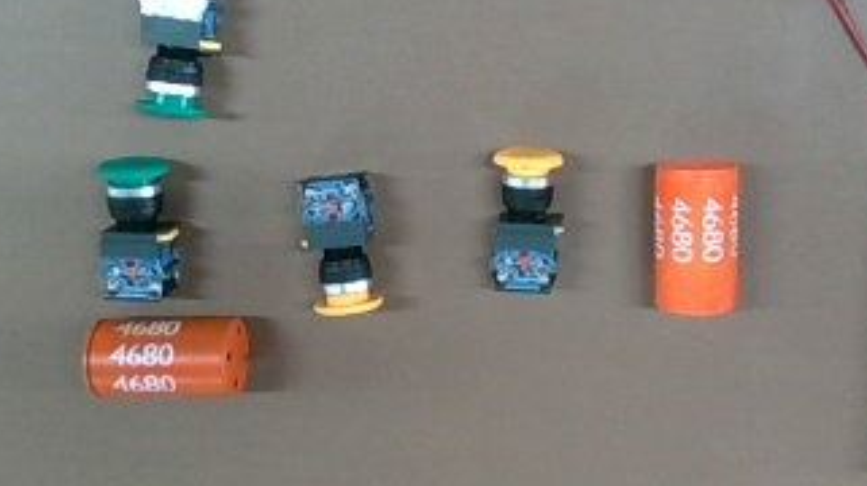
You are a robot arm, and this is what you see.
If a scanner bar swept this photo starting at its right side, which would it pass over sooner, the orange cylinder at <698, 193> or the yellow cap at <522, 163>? the orange cylinder
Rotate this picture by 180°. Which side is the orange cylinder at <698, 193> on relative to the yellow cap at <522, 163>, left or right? left
